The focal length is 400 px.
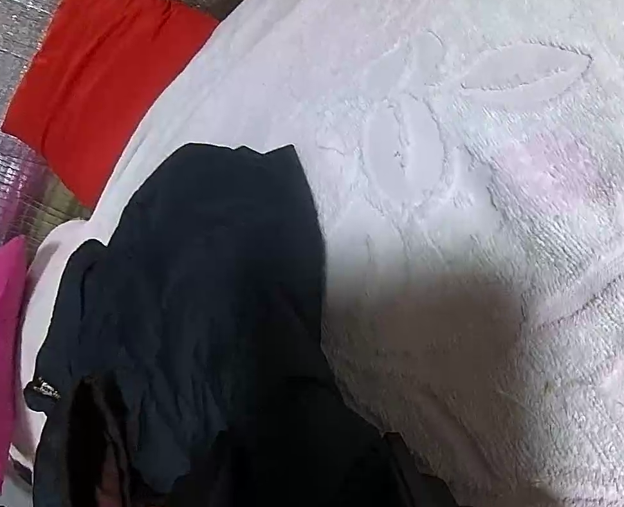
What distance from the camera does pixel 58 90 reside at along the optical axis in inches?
23.23

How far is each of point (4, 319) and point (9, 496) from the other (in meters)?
0.374

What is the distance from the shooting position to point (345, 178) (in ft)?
0.588

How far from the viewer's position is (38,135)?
0.632 m

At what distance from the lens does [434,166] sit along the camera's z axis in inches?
5.86

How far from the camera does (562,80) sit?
11.9 centimetres

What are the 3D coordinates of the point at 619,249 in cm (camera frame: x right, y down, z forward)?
(8.8, -0.7, 9.0)

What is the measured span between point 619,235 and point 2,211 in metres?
1.094

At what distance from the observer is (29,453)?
518mm

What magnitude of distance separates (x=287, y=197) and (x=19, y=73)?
0.831 metres

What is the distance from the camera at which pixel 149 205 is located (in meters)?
0.216

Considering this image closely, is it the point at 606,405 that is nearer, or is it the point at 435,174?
the point at 606,405

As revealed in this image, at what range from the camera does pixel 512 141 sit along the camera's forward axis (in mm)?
127

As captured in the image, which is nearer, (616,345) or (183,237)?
(616,345)

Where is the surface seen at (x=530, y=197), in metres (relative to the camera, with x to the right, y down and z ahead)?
(0.072, -0.022, 0.117)

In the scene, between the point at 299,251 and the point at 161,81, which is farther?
the point at 161,81

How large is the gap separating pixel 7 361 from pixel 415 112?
629 mm

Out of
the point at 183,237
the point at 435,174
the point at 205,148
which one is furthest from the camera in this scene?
the point at 205,148

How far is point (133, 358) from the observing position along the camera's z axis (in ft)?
0.569

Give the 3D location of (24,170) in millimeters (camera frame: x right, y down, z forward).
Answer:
(-669, -237, 748)

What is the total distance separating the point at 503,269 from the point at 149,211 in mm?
184

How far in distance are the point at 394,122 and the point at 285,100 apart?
9.9 centimetres

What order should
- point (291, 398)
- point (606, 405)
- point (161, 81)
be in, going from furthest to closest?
point (161, 81)
point (291, 398)
point (606, 405)
